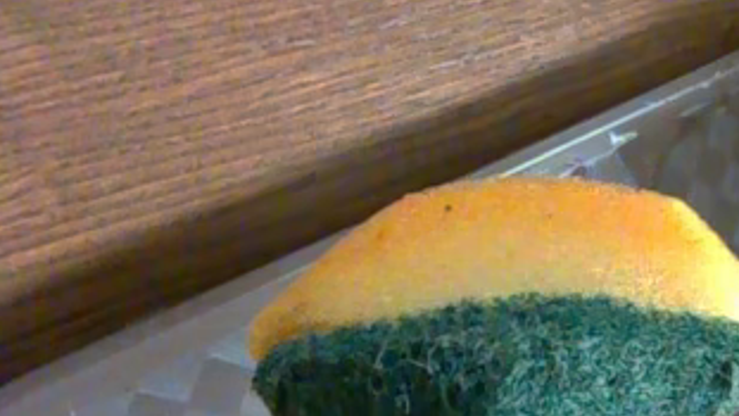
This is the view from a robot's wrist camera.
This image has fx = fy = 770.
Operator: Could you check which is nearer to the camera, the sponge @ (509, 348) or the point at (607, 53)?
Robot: the sponge @ (509, 348)
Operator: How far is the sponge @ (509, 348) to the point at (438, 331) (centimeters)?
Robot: approx. 0.7 centimeters
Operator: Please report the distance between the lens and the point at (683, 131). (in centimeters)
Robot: approx. 24.8 centimeters
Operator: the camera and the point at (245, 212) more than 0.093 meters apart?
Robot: yes
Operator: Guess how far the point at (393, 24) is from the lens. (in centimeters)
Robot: approx. 21.8 centimeters
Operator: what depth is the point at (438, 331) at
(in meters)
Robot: approx. 0.070 meters
